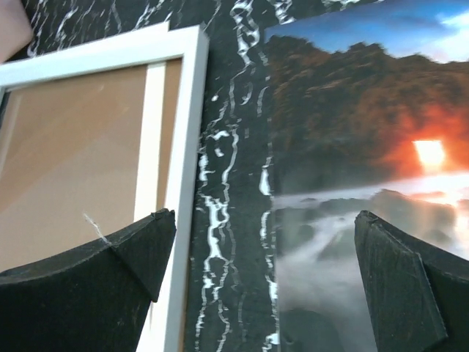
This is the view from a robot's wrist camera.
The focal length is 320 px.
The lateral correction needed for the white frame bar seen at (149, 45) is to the left.
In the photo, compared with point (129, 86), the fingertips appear lower.
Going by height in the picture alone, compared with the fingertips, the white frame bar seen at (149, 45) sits higher.
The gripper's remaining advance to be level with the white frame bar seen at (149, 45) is 290 mm.
